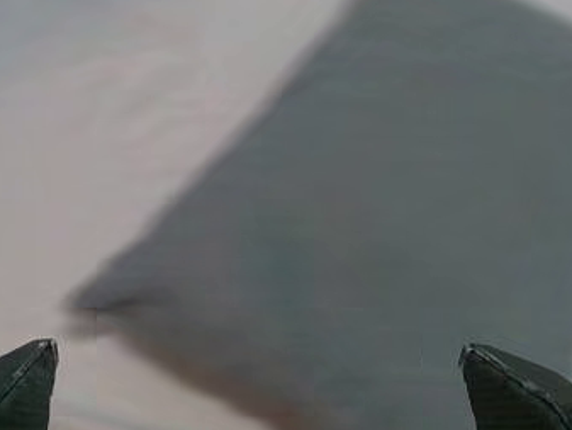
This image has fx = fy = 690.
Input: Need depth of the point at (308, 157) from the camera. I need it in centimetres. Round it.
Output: Approx. 42 cm
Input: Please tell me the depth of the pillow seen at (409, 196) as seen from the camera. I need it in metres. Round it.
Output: Approx. 0.41 m
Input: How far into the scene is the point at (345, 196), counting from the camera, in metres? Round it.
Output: Approx. 0.40 m
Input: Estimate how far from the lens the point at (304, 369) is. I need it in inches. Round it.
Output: Approx. 13 in
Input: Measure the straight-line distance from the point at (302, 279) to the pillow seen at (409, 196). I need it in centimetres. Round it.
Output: Approx. 9 cm
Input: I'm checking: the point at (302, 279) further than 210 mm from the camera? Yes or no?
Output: Yes
